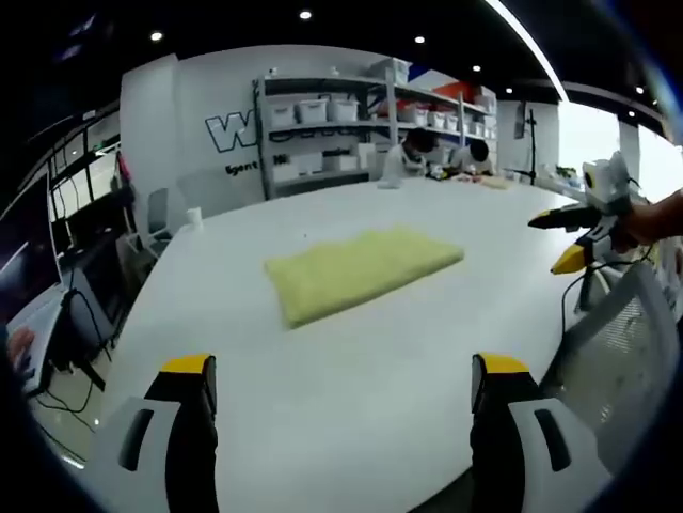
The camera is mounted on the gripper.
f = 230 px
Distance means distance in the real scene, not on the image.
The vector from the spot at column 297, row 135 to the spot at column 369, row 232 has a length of 247.9cm.
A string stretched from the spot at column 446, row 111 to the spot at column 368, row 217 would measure 410.1cm.
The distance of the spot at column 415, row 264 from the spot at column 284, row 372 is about 28.9cm.
